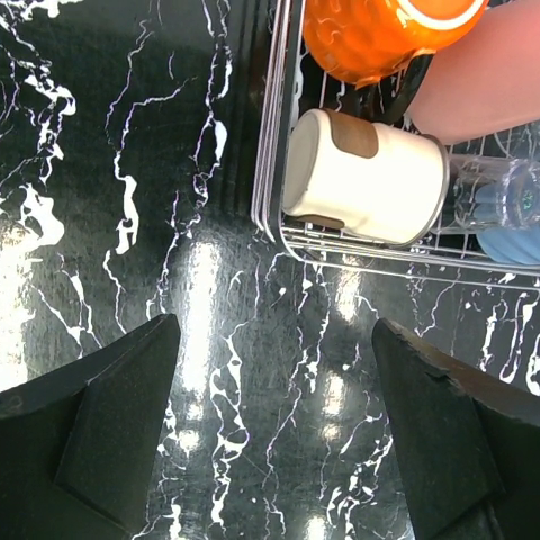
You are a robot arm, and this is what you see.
1. If your eyes travel up the frame, which of the salmon-pink tumbler or the beige cup is the final one they meet?
The salmon-pink tumbler
2. If this image were spun half a turn, would the gripper appear left of the salmon-pink tumbler?
No
3. Numbering them 1 and 2 from the left in this photo, which gets number 1, the salmon-pink tumbler or the beige cup?
The beige cup
4. With scissors working up from the picture's bottom, which of the beige cup or the salmon-pink tumbler do they reach first?
The beige cup
5. Would pulling the beige cup to the right bring it closer to the centre of the photo?
No
